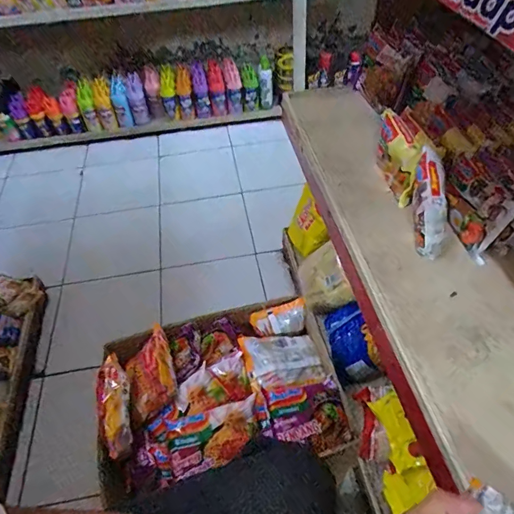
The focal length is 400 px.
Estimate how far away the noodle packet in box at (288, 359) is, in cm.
66.4
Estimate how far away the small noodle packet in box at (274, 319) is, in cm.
71.8
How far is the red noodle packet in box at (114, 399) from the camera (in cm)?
57.0
